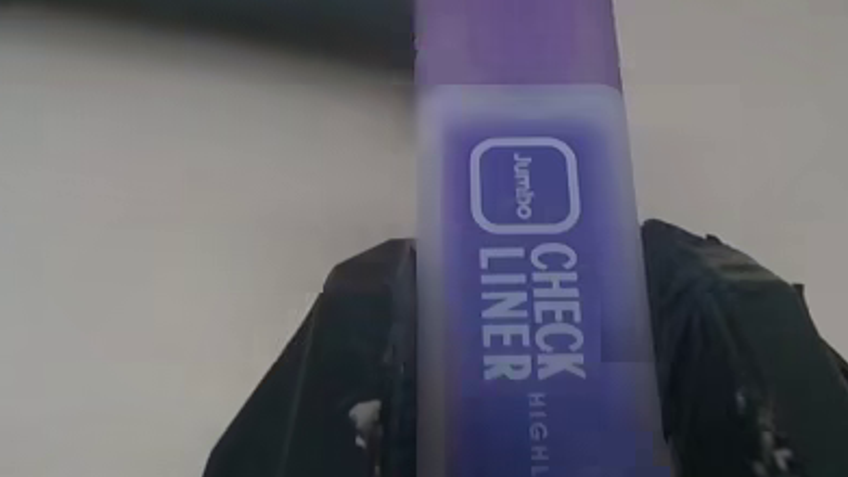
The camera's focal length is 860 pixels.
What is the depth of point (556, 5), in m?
0.105
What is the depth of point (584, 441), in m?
0.078
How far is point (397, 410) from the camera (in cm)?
7.3
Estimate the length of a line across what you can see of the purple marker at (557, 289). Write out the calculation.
Physical size ≈ 2.3 cm
Opposite edges: (421, 289), (645, 289)
Size in the image = 645 - 421 = 224 px
